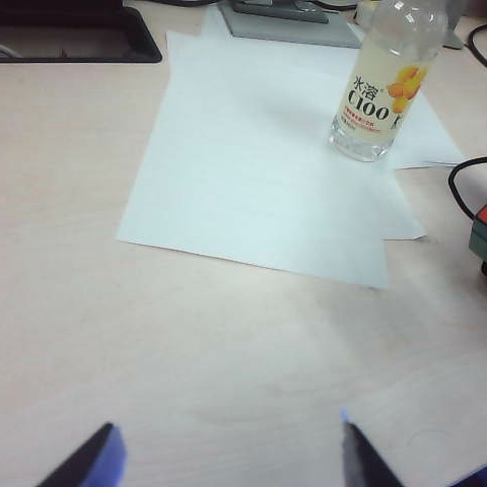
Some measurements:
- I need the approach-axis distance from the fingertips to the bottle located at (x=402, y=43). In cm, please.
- 34.5 cm.
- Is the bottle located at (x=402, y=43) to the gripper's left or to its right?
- Right.
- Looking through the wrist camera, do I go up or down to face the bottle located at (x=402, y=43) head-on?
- Up.
